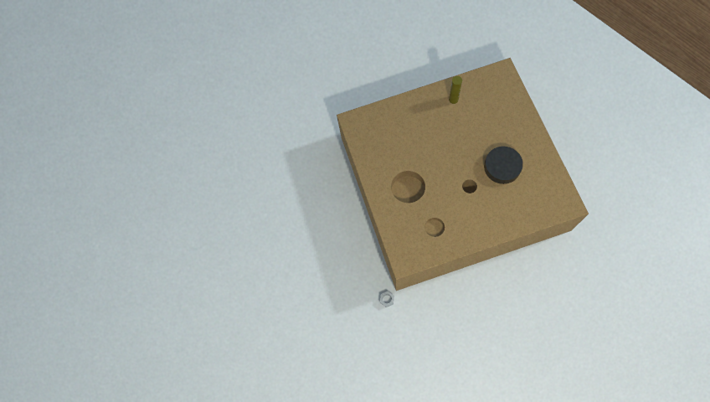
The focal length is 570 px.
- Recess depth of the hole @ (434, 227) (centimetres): 0.7
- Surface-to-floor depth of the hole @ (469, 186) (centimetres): 1.9
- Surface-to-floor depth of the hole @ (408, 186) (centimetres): 1.3
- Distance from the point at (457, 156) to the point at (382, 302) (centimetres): 15.6
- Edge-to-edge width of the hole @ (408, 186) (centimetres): 3.2
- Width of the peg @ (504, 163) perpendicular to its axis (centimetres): 3.4
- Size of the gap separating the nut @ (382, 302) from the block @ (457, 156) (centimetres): 0.6
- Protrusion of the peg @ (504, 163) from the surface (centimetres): 1.0
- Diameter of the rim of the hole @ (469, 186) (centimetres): 1.4
